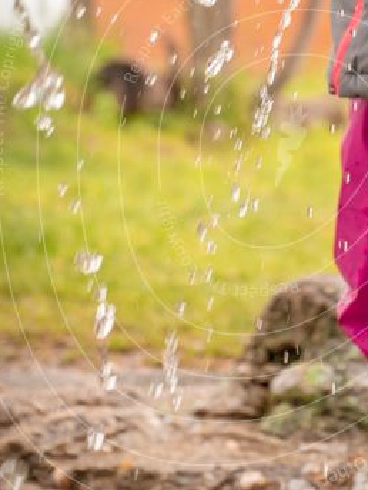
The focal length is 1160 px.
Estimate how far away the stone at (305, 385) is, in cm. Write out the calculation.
Edge pixels: (268, 390), (335, 377)
Actual span: about 14.6 cm
Span in the image = sqrt((335 - 268)^2 + (390 - 377)^2) = 68 px
Depth = focal length * actual span / span in the image = 1160 * 14.6 / 68 = 249.1 cm
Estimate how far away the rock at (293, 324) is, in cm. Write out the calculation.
Edge pixels: (243, 361), (335, 276)
Actual span: about 27.9 cm
Span in the image = sqrt((335 - 243)^2 + (361 - 276)^2) = 125 px
Depth = focal length * actual span / span in the image = 1160 * 27.9 / 125 = 258.9 cm
